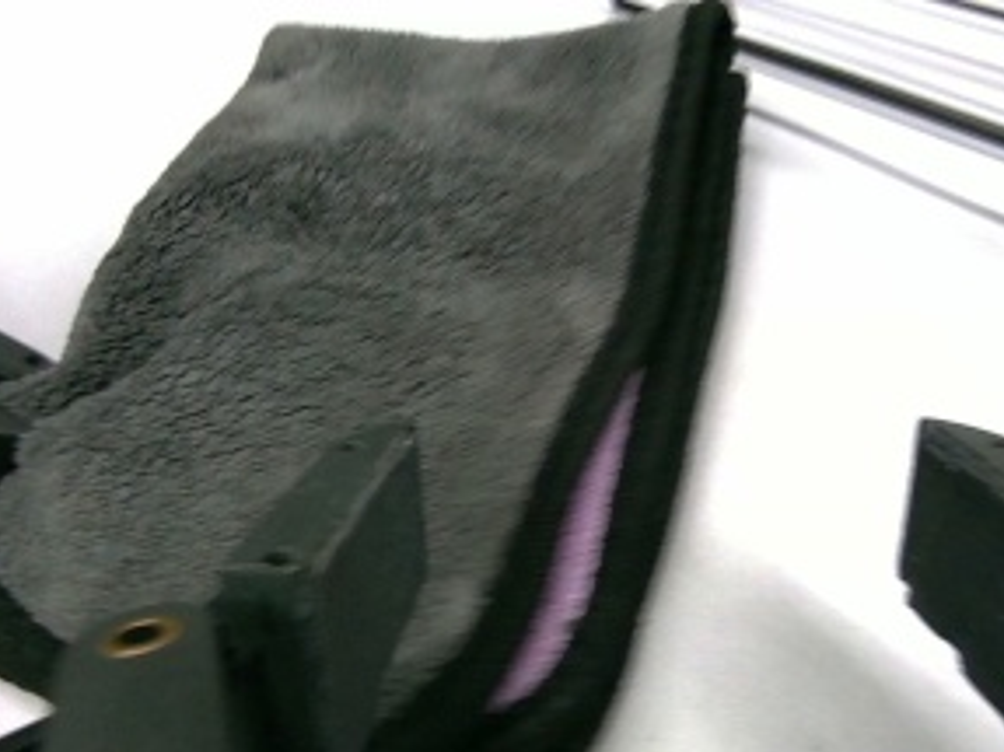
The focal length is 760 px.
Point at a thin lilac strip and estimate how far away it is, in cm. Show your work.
Position in the image: (578, 526)
Endpoints: (522, 697), (639, 401)
Span in the image = sqrt((639 - 522)**2 + (697 - 401)**2) = 318 px
Actual span ~ 5.9 cm
Distance = focal length * actual span / span in the image = 760 * 5.9 / 318 = 14.1 cm
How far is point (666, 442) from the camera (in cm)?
15.0
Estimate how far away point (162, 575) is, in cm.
13.4
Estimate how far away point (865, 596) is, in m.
0.13
